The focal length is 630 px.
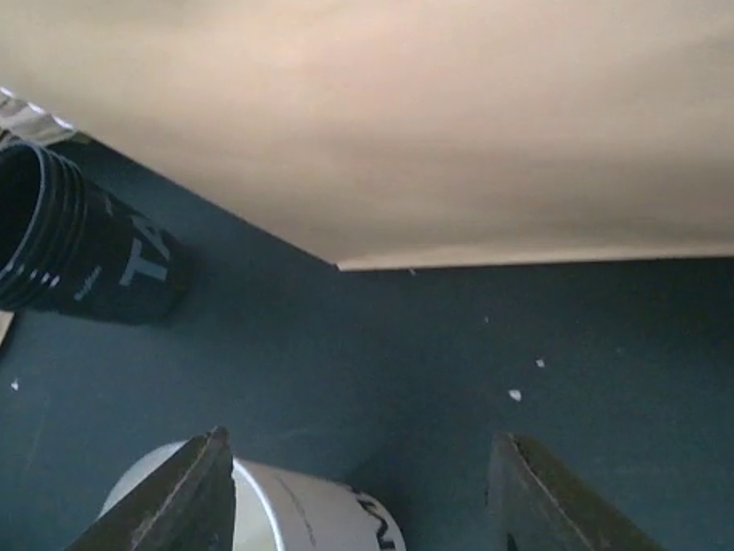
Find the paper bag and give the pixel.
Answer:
[365,37]

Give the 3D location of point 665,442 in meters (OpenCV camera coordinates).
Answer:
(0.114, 0.064, 0.246)

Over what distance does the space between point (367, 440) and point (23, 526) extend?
0.26 m

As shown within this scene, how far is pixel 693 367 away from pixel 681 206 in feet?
0.24

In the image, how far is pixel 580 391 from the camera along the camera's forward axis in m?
0.27

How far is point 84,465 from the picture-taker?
0.39m

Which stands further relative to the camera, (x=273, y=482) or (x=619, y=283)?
(x=619, y=283)

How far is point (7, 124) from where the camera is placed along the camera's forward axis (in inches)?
17.28

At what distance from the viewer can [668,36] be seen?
0.13m

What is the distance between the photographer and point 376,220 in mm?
258

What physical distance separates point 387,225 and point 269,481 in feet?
0.37

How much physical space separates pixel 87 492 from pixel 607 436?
0.30 meters

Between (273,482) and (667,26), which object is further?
(273,482)

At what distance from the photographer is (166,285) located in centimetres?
37.4

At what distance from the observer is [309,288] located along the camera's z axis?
348mm

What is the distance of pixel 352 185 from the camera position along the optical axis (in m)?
0.22

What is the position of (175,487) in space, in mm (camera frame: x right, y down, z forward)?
(-22, 24, 73)

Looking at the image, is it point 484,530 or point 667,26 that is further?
point 484,530
